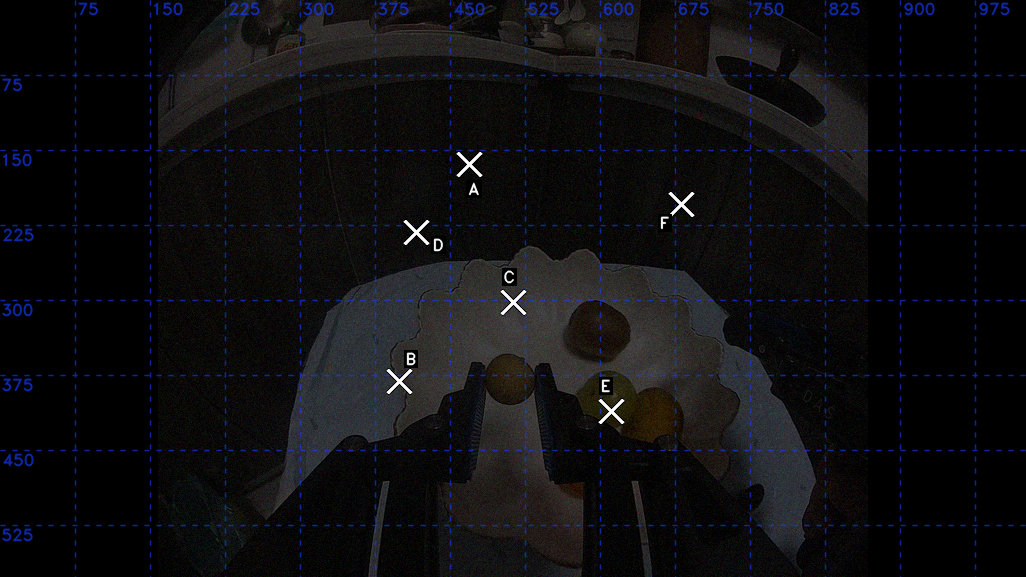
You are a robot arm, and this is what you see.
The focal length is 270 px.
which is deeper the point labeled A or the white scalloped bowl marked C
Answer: the point labeled A
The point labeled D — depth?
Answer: 43.3cm
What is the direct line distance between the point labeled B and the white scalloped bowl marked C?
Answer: 14.7cm
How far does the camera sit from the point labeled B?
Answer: 16.9cm
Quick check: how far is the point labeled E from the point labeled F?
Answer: 38.7cm
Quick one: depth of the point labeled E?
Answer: 18.3cm
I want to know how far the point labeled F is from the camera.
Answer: 38.0cm
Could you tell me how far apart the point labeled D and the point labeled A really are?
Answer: 15.1cm
